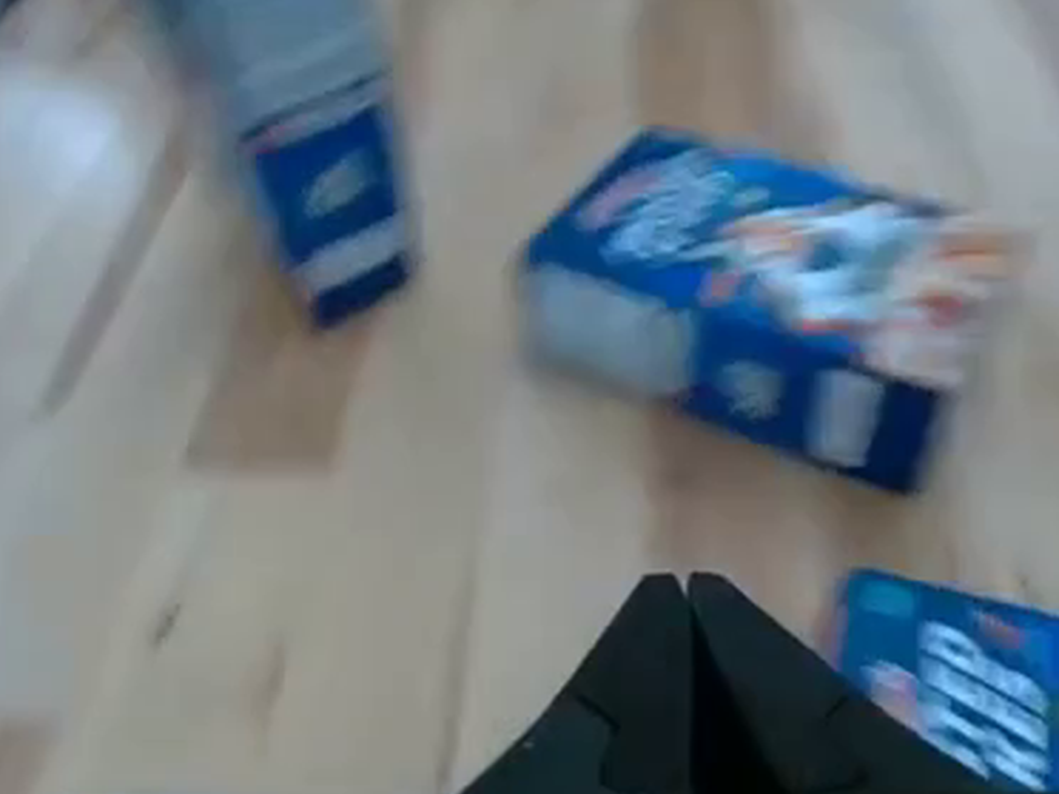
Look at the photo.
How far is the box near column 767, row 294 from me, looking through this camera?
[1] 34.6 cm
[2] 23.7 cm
2
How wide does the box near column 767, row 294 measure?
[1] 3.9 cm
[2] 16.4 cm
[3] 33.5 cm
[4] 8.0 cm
4
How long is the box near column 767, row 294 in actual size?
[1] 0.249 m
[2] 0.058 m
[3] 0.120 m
3
